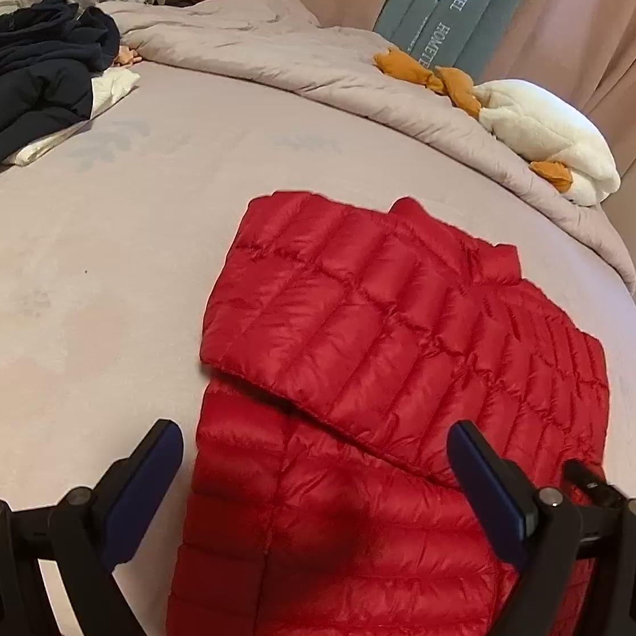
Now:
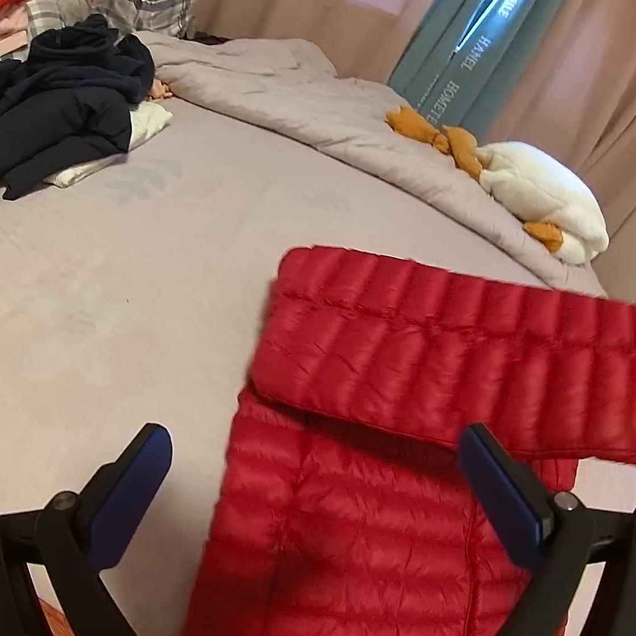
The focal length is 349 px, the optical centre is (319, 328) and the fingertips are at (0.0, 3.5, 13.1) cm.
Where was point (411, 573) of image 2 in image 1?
[426, 570]
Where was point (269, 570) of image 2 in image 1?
[255, 577]
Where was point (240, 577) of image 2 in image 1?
[220, 587]
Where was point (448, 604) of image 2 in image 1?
[470, 602]
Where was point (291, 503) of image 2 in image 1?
[275, 496]
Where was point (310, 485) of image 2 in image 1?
[297, 473]
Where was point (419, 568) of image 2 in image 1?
[436, 563]
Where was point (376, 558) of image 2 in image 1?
[382, 555]
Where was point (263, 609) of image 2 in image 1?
[250, 623]
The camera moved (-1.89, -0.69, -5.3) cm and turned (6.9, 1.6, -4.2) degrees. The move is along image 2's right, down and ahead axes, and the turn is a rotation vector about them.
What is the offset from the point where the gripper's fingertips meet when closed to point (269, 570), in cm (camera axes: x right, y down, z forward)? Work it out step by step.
In image 1: (255, 577)
Lens distortion: large, but it has little effect on this depth
With the camera's turn undone = (255, 577) rotated by (-6.9, -1.6, 4.2) degrees = (216, 642)
Disparity in y = 642 − 570 = 72 px
Pixels from centre = 642 − 328 = 314 px
Depth = (focal length × move down − pixels from centre × move ahead) ÷ disparity = (349 × (-0.69) − 314 × (-5.3)) ÷ 72 = (-240.81 − (-1664.2)) ÷ 72 = 1423.39 ÷ 72 = 19.8 cm
Right of the camera ≈ -3.4 cm
Down from the camera ≈ 16.9 cm
From the fingertips = (right, down, depth) − fingertips = (-3.4, 16.9, 19.8) − (0.0, 3.5, 13.1) = (-3.4, 13.4, 6.7) cm
Between the fingers? no
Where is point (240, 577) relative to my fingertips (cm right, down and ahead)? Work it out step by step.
In image 1: (220, 587)
Lens distortion: too large to triangulate
Depth by eye ≈ 18.2 cm
Right of the camera ≈ -5.2 cm
Down from the camera ≈ 16.4 cm
From the fingertips = (right, down, depth) − fingertips = (-5.2, 16.4, 18.2) − (0.0, 3.5, 13.1) = (-5.2, 12.9, 5.1) cm
Between the fingers? no
